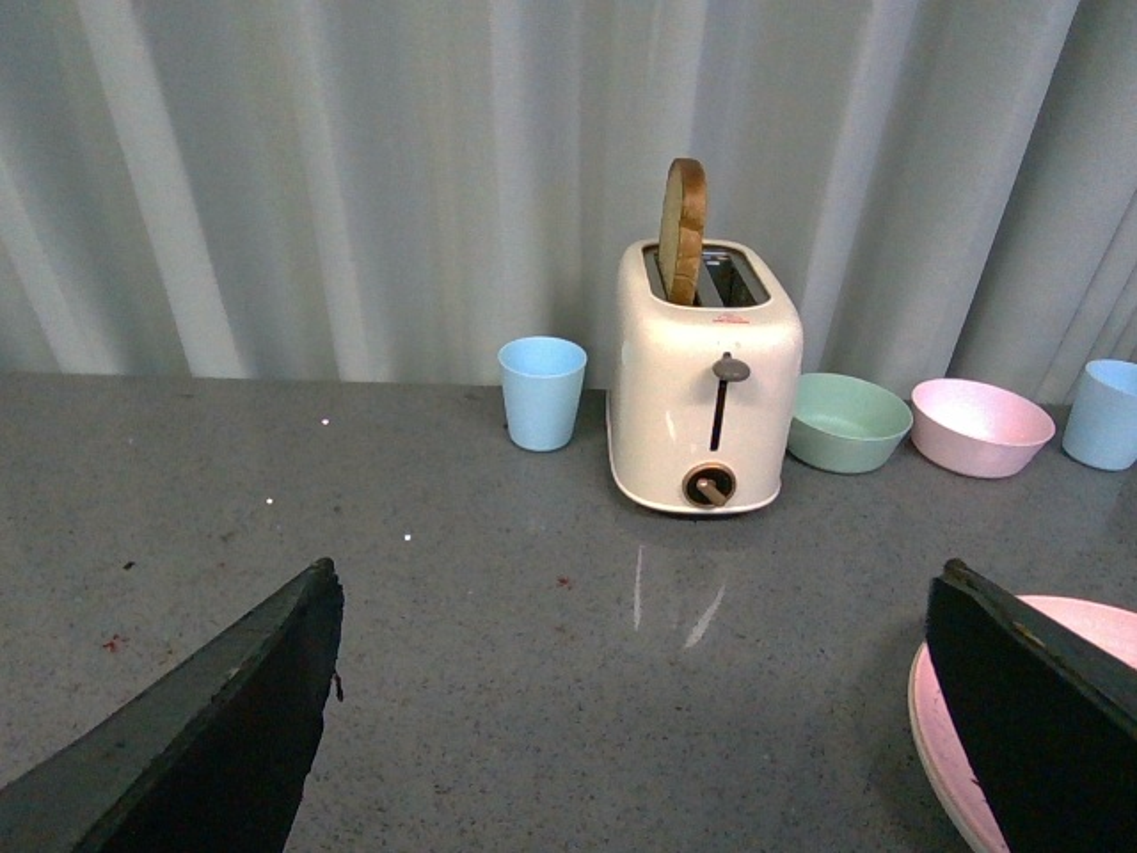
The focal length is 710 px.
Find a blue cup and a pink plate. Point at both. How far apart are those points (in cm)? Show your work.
Blue cup: at (542, 418), depth ≈ 61.3 cm
Pink plate: at (1107, 626), depth ≈ 42.7 cm
Offset across the image ≈ 37.3 cm
Depth offset = 61.3 - 42.7 = 18.6 cm
Total distance = sqrt(offset across the image^2 + depth offset^2) = sqrt(37.3^2 + 18.6^2) = 41.7 cm
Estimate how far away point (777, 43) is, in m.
0.59
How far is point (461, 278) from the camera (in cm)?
70.1
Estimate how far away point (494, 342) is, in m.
0.72
